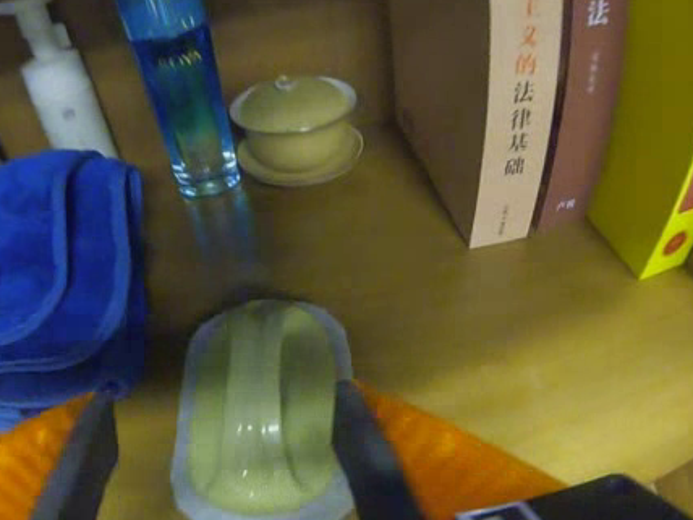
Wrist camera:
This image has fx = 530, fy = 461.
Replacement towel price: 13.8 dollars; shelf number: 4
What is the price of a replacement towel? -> A replacement towel costs 13.8 dollars.
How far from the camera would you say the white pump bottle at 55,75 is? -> around 11.5 inches
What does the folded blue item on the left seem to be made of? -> It seems to be made of soft, fluffy cloth.
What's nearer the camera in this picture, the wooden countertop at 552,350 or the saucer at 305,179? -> the wooden countertop
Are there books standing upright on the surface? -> Yes, there are books standing upright on the right side.
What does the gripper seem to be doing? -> It seems to be reaching for the pale green object with a raised handle between its fingers.
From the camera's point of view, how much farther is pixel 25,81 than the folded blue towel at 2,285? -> around 3.2 inches
